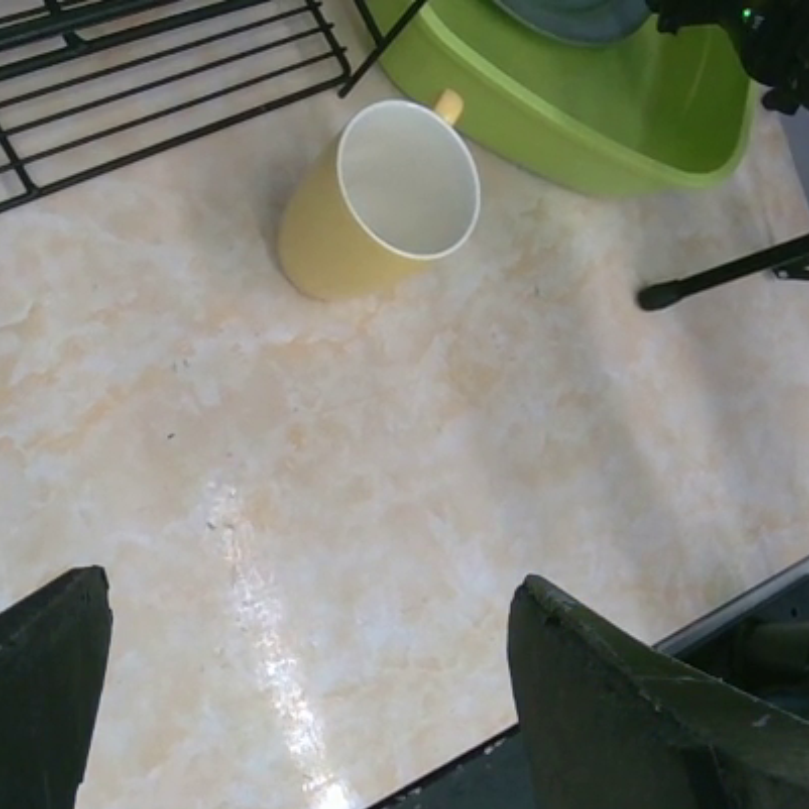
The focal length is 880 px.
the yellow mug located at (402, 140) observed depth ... 44.1 cm
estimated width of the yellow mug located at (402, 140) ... 10.2 cm
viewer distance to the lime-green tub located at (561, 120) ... 50.1 cm
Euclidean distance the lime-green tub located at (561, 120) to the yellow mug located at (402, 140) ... 12.1 cm
